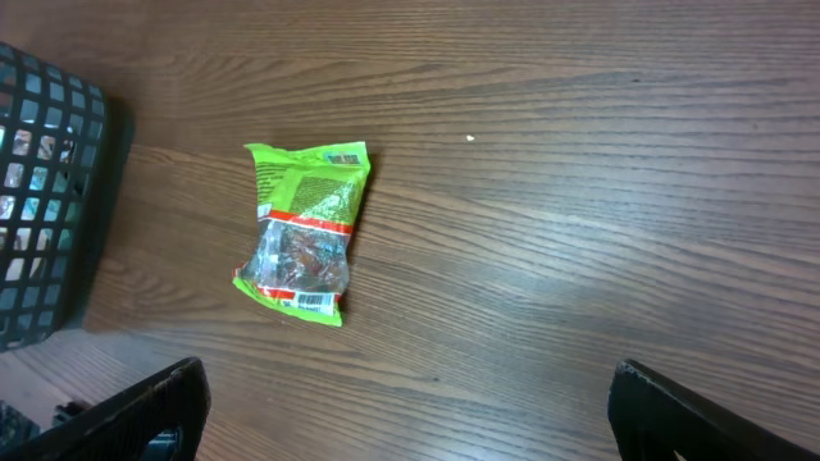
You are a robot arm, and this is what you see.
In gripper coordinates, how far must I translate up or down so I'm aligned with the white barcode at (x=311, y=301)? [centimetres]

In the gripper frame, the vertical correction needed to align with the white barcode at (x=311, y=301) is 15.9 cm down.

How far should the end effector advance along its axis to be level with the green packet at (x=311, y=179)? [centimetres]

Along the tool axis, the green packet at (x=311, y=179) sits beyond the tool tip by 31.1 cm.

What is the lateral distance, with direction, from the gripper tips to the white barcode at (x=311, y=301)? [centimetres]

For the fingers to line up with the white barcode at (x=311, y=301), the hand should shift 9.2 cm left.

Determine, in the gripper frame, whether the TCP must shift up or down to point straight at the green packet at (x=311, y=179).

In the end effector's frame, the vertical direction toward the green packet at (x=311, y=179) is down.

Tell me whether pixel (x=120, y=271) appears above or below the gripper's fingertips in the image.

In the image, pixel (x=120, y=271) is above the gripper's fingertips.

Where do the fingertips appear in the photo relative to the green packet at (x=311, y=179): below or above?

The fingertips appear below the green packet at (x=311, y=179) in the photo.

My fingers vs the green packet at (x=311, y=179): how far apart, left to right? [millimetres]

Seen from the wrist camera, the green packet at (x=311, y=179) is offset from the fingertips by 93 mm left.

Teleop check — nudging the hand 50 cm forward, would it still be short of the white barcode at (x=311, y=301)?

no

